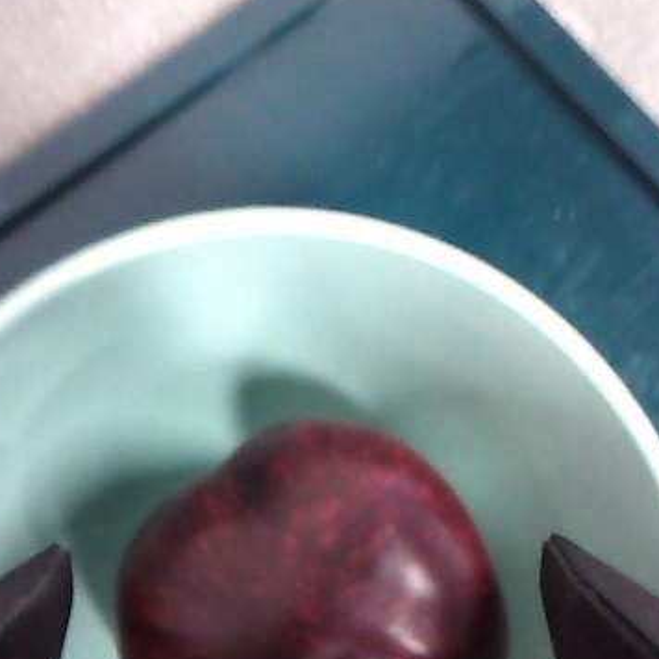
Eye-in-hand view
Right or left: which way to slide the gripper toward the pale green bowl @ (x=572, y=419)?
Right
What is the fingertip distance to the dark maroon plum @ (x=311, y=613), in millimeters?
12mm
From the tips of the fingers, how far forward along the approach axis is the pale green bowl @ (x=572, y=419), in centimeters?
1.4cm
